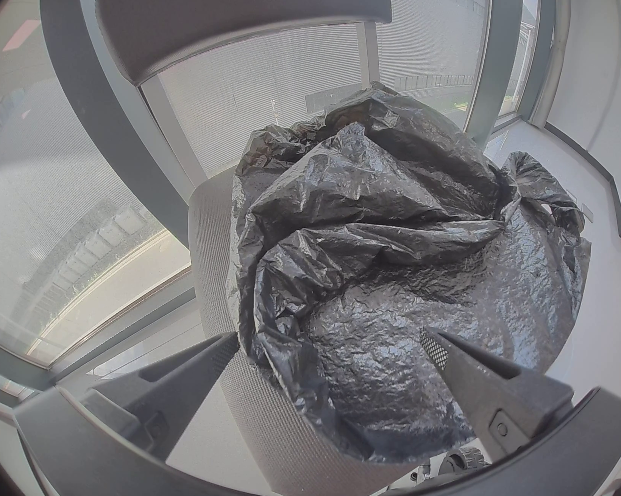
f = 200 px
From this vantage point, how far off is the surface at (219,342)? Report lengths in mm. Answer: 83 millimeters
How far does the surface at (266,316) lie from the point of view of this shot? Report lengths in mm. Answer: 102 millimeters
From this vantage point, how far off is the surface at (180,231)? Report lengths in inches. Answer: 13.8 inches
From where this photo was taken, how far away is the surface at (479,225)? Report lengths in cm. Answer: 10.7 centimeters
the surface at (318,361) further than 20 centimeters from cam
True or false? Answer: False
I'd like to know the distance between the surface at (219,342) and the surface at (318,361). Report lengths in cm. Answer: 5.5 centimeters
